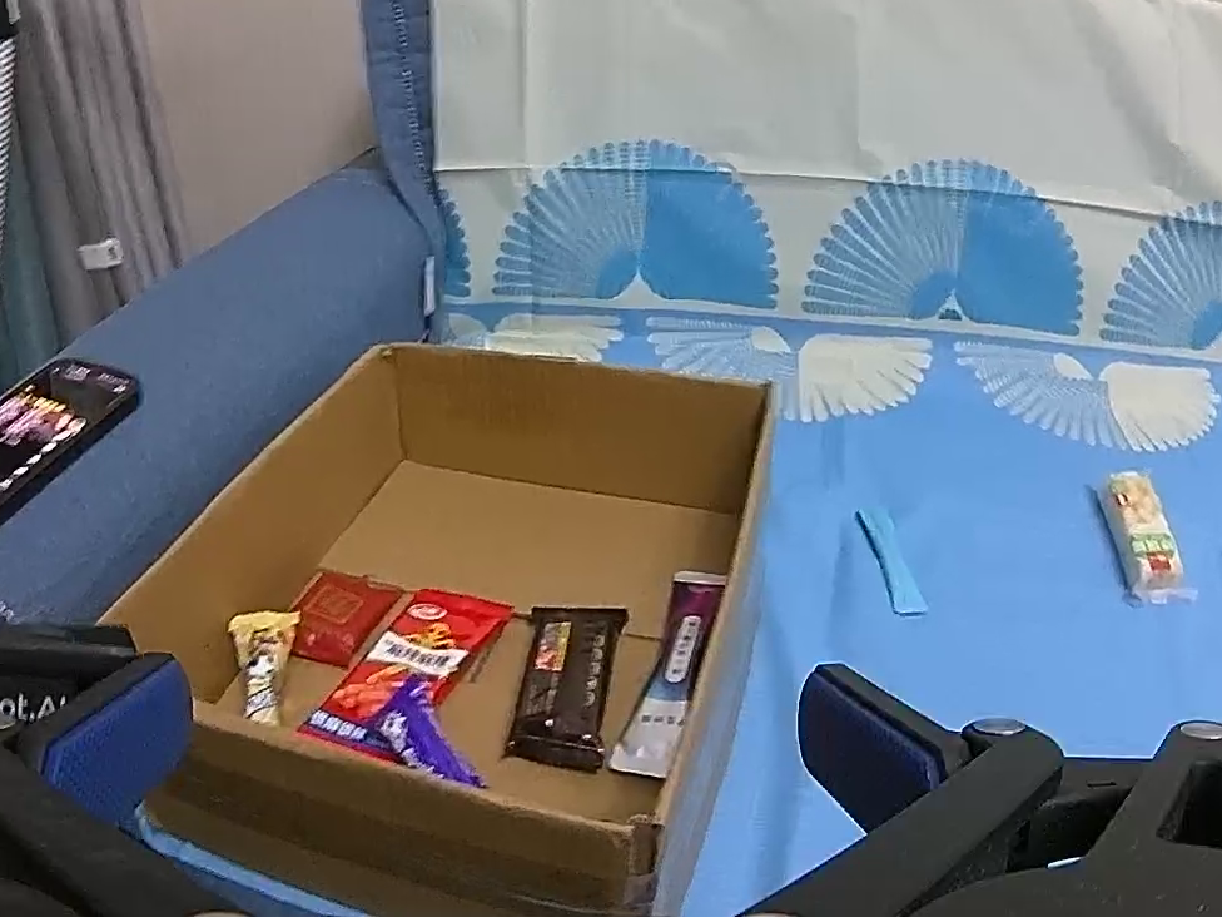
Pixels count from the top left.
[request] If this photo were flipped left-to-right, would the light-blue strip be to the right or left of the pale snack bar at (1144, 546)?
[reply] Right.
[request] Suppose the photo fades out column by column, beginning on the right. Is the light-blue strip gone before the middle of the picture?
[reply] Yes.
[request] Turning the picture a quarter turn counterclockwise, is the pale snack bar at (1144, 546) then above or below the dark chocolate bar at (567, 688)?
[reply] Above.
